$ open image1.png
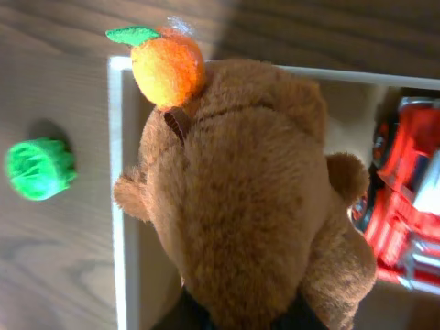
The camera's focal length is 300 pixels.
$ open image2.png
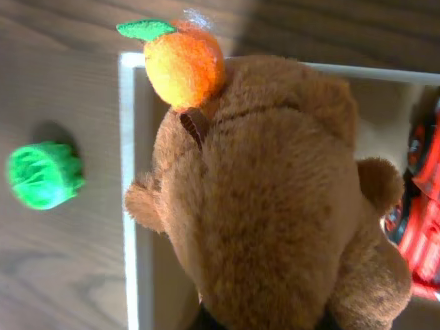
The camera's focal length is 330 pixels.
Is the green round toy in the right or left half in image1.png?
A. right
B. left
B
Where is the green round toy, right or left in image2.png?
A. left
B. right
A
